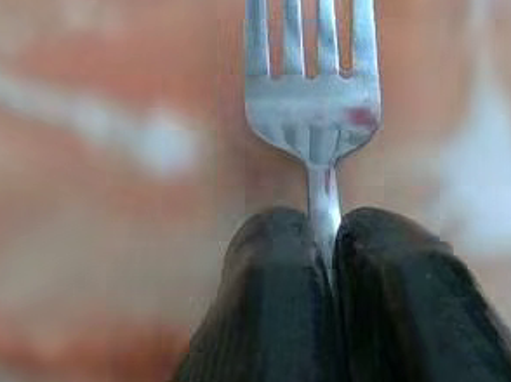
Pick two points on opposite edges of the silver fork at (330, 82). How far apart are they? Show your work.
Actual size ≈ 2.5 cm
Edge pixels: (246, 88), (377, 79)
Apparent size = √((377 − 246)² + (88 − 79)²) = 131 px
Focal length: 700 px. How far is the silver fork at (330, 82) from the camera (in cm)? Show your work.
Distance from the camera = focal length × actual size / apparent size = 700 × 2.5 / 131 = 13.4 cm
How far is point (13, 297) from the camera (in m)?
0.119
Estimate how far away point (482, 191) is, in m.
0.124
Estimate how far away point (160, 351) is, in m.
0.112
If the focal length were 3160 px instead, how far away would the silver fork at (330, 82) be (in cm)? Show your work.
Distance from the camera = focal length × actual size / apparent size = 3160 × 2.5 / 131 = 60.3 cm
